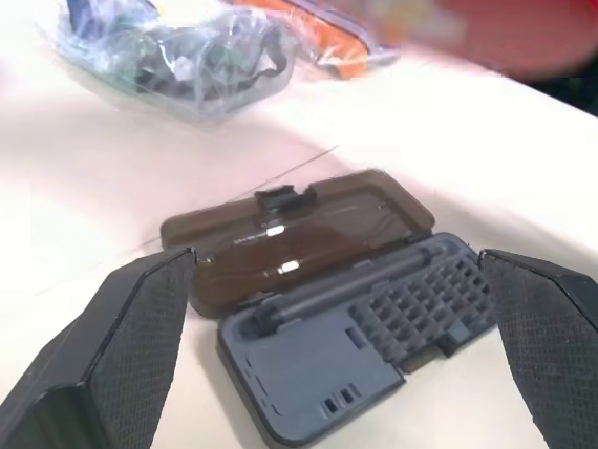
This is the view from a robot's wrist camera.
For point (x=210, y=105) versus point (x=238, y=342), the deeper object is point (x=210, y=105).
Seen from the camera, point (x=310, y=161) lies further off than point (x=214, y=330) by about 15.3 cm.
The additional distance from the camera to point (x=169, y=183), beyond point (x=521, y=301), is 25.1 cm.
